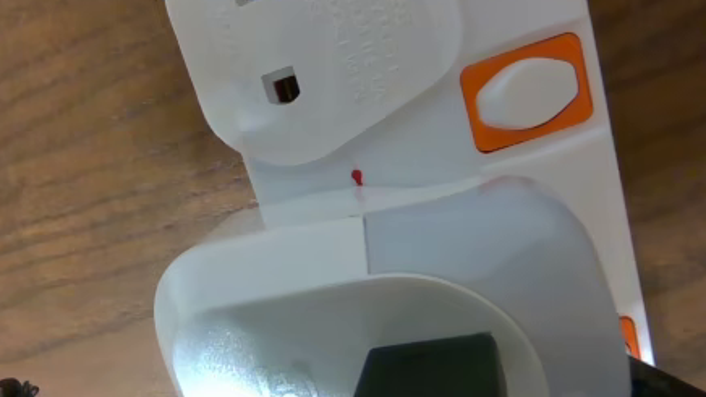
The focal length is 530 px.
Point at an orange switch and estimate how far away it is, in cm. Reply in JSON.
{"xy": [496, 136], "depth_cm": 9.1}
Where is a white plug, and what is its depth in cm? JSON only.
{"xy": [311, 5], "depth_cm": 9.0}
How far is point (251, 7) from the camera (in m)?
0.093
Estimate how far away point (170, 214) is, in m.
0.142
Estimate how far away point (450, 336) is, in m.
0.067
